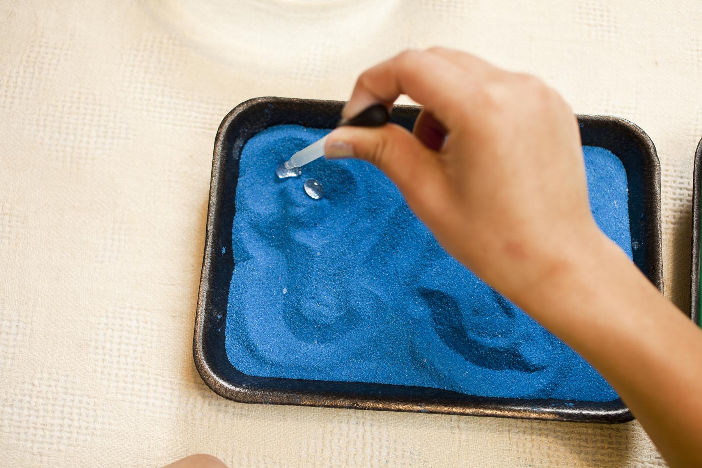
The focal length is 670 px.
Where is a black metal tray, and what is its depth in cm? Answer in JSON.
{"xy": [365, 392], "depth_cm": 34.2}
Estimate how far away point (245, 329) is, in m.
0.348
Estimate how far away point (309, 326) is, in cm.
34.7
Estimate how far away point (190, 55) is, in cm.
42.0
